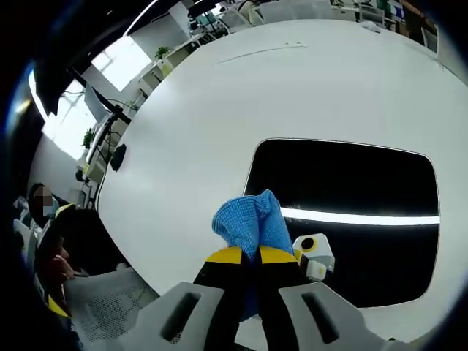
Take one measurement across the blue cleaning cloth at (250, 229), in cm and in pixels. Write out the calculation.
True size ~ 3.9 cm
Endpoints: (241, 196), (256, 251)
Size in the image = sqrt((256 - 241)**2 + (251 - 196)**2) = 57 px
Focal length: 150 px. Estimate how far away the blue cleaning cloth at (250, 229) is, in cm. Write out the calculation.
Distance from the camera = focal length * true size / size in the image = 150 * 3.9 / 57 = 10.3 cm
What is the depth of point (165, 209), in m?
0.203
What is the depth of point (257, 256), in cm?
9.0
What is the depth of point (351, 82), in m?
0.171
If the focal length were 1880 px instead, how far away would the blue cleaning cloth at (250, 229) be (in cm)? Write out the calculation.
Distance from the camera = focal length * true size / size in the image = 1880 * 3.9 / 57 = 128.6 cm
